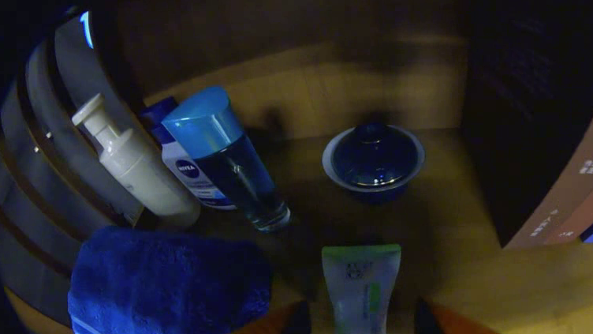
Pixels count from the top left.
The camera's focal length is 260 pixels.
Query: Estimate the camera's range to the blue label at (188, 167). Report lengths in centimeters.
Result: ~20.2 centimeters.
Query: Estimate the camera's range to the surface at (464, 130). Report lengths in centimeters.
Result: ~22.5 centimeters.
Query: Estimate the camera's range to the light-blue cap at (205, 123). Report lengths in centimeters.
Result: ~13.0 centimeters.
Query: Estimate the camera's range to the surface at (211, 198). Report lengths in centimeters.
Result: ~23.5 centimeters.
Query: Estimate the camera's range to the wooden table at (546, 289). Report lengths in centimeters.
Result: ~9.2 centimeters.
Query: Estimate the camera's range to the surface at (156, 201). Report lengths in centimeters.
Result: ~22.1 centimeters.
